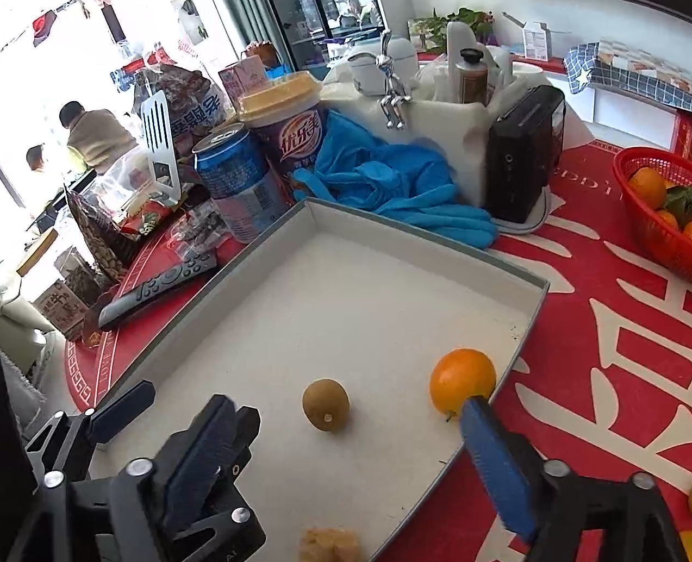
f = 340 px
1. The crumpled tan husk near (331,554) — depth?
11.3 cm.
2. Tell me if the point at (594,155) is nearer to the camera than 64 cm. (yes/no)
Yes.
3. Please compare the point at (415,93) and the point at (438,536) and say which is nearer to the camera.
The point at (438,536).
